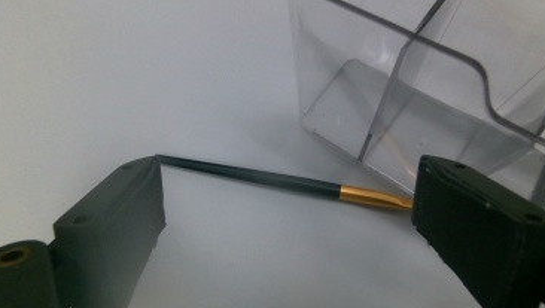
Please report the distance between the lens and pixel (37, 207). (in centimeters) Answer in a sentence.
The distance between the lens and pixel (37, 207) is 18.9 cm.

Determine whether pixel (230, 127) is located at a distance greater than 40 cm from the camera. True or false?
False.

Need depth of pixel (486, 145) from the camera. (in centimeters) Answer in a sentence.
Along the camera's viewing axis, pixel (486, 145) is 8.9 cm out.

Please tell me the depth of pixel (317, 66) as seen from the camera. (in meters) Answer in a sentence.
In this image, the depth of pixel (317, 66) is roughly 0.128 m.

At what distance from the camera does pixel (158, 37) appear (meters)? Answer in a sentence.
The camera sees pixel (158, 37) at a depth of 0.226 m.

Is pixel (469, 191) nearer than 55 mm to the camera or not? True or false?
False.

